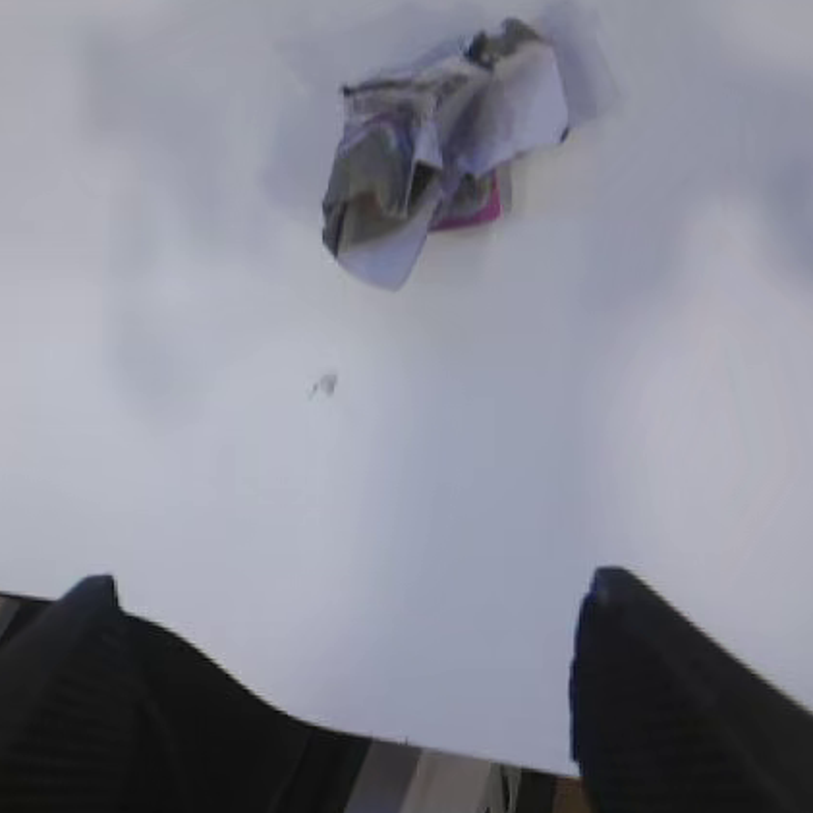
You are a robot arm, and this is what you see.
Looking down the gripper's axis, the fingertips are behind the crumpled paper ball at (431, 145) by 8.5 cm.
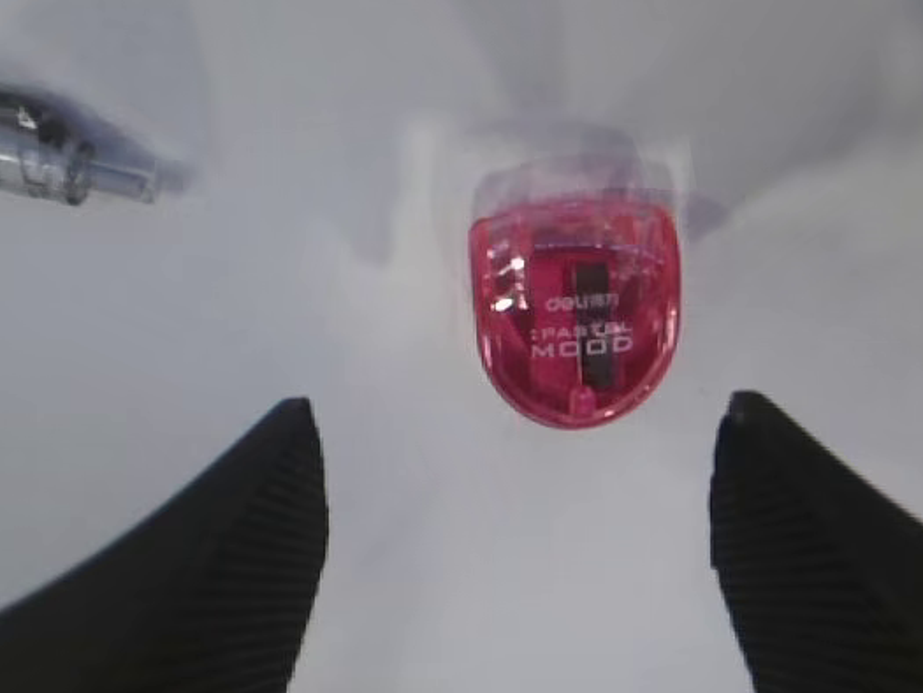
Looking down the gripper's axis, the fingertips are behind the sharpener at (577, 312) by 2.8 cm.
